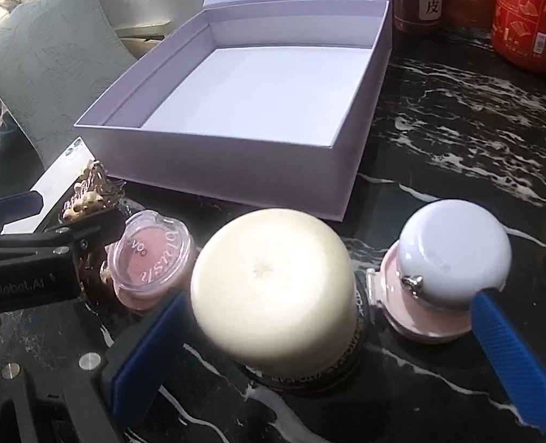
> Tell me whether the spot at pixel x=253, y=396 is closer to the camera than the red canister at pixel x=539, y=4.
yes
> Please report the distance between the lens and the small lilac-lidded pot. Answer in millimeters. Tell me briefly.
113 millimetres.
> Can you tell how far the cream-capped jar at pixel x=275, y=289 is from the camera? Answer in millimeters. Answer in a sentence.
It's 95 millimetres away.
